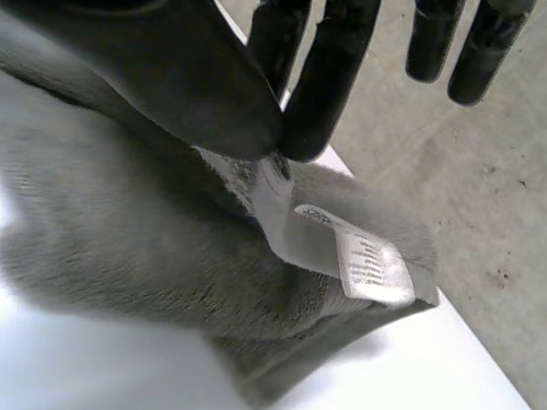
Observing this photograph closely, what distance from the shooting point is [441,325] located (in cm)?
49.4

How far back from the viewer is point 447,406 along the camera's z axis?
0.390 meters

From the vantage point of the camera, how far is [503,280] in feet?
1.722

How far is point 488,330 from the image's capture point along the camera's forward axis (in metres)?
0.533

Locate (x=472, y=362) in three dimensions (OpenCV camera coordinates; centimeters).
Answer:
(22.7, 18.0, 48.2)

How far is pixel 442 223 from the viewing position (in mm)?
574

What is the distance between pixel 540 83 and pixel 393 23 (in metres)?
0.229

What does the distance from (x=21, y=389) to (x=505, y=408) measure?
47.4 centimetres

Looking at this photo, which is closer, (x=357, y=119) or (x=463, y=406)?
(x=463, y=406)

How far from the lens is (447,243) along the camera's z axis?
0.569 meters

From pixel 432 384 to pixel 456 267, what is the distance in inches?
8.18

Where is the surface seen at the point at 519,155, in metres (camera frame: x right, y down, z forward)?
(0.307, -0.061, 0.519)

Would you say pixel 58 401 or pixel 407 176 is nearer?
pixel 58 401

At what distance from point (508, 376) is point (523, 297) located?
9.9 cm

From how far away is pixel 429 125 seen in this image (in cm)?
59.1

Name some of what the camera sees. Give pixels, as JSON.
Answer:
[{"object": "white label", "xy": [372, 266]}]

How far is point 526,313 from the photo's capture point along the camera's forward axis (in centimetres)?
50.7

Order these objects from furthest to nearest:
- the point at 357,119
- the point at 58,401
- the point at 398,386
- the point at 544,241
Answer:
the point at 357,119 → the point at 544,241 → the point at 398,386 → the point at 58,401
